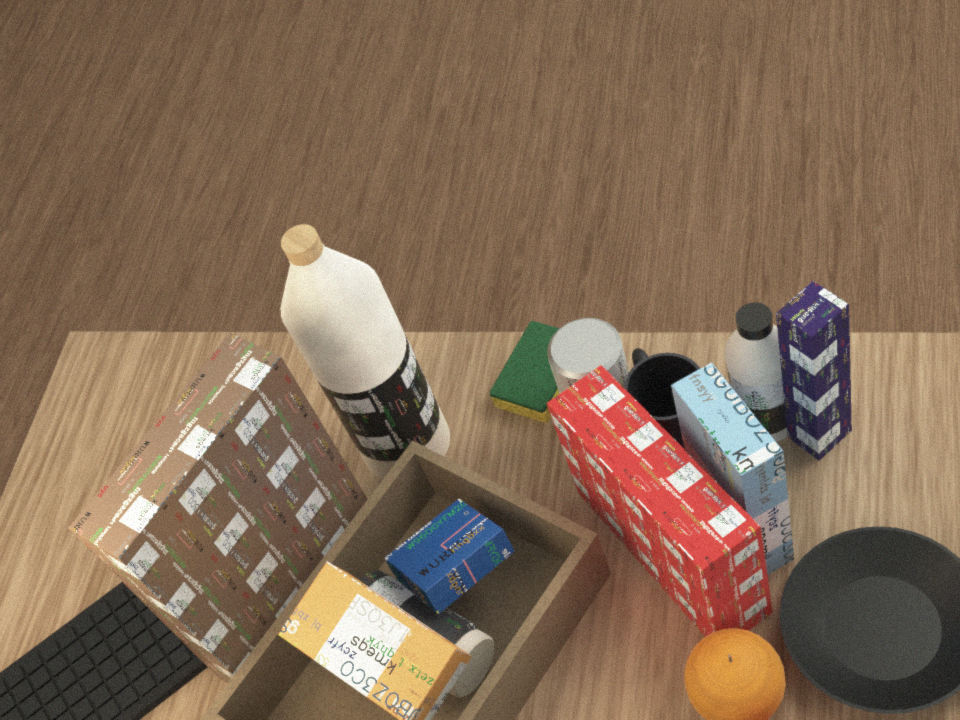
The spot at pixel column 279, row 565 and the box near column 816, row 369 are forty-seven centimetres apart.
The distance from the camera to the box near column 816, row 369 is one hundred eight centimetres.
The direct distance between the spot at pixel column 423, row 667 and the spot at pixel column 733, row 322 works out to one hundred thirty-five centimetres.
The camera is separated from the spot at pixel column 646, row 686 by one hundred eleven centimetres.
